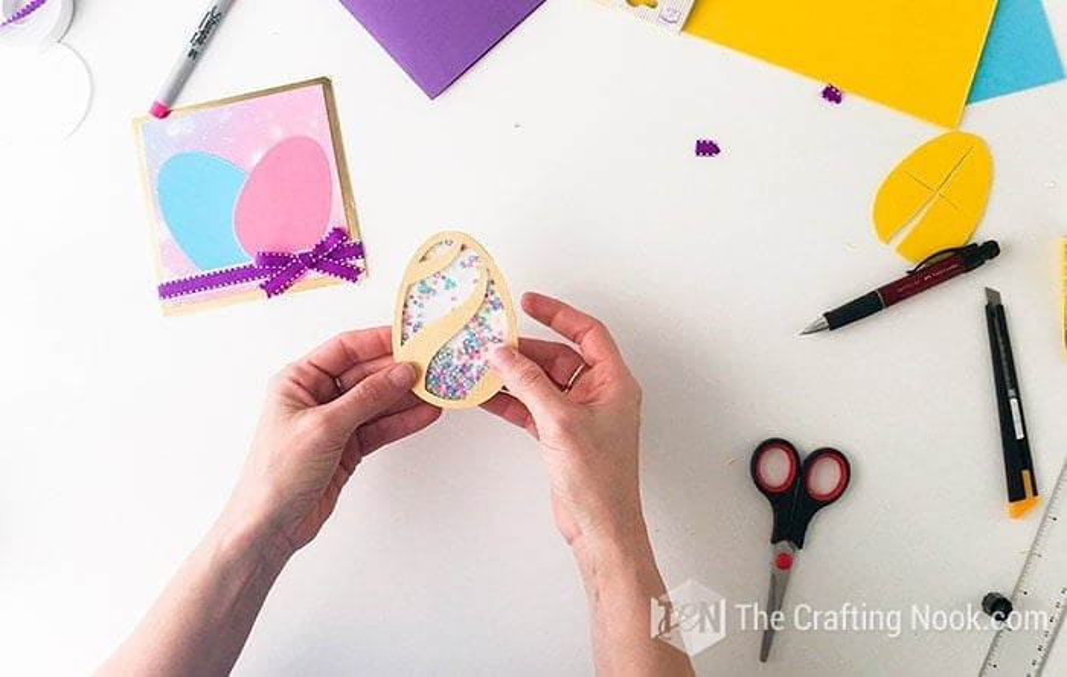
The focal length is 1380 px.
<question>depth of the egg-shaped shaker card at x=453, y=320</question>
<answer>About 840 mm from the camera.</answer>
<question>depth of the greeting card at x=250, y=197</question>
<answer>About 897 mm from the camera.</answer>
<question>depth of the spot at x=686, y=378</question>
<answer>About 883 mm from the camera.</answer>
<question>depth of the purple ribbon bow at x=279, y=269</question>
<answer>About 893 mm from the camera.</answer>
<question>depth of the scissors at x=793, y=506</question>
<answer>About 868 mm from the camera.</answer>
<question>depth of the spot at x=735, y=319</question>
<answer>About 881 mm from the camera.</answer>
